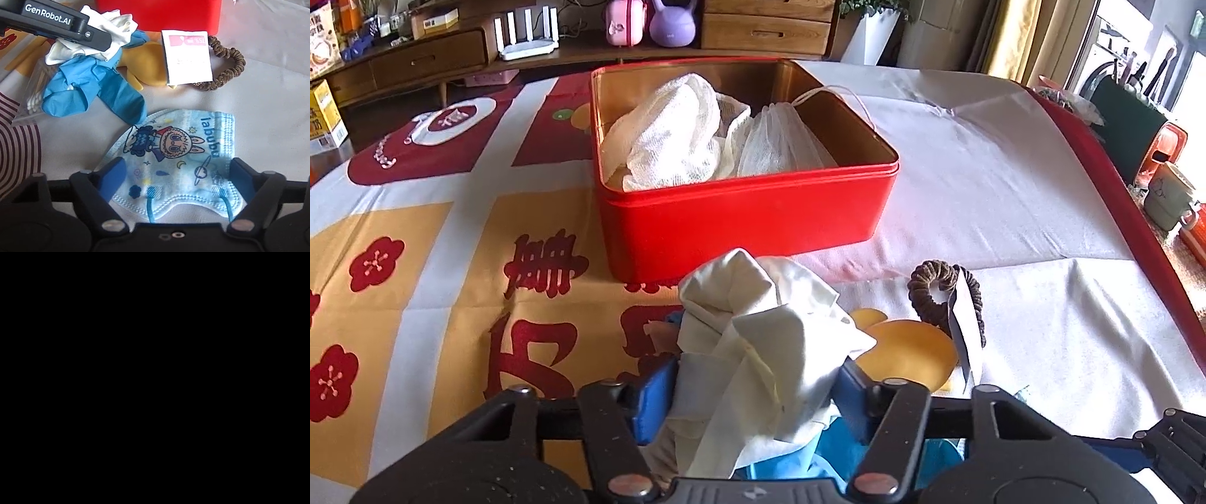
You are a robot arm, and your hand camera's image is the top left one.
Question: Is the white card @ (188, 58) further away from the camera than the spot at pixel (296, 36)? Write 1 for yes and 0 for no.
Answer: 0

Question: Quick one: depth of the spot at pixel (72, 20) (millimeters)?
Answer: 125 mm

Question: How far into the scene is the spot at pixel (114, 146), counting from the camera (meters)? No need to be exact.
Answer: 0.17 m

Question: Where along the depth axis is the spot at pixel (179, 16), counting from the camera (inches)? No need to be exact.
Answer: 10 in

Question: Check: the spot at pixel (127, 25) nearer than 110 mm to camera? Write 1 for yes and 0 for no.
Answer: 0

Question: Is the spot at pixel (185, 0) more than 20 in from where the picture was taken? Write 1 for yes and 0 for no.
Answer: 0

